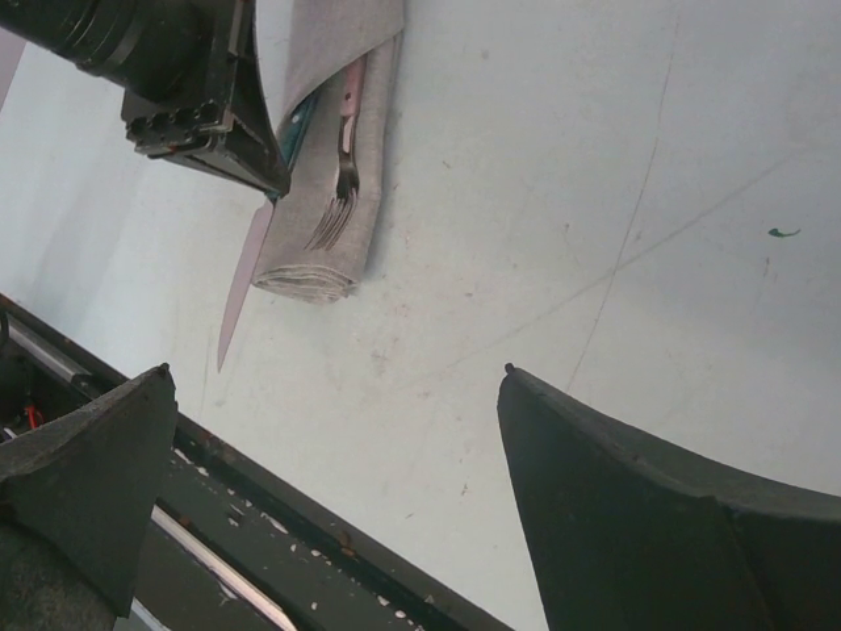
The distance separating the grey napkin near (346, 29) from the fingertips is 345 millimeters.
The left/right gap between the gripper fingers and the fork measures 6 millimeters to the right.
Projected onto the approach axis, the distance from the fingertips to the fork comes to 229 millimeters.
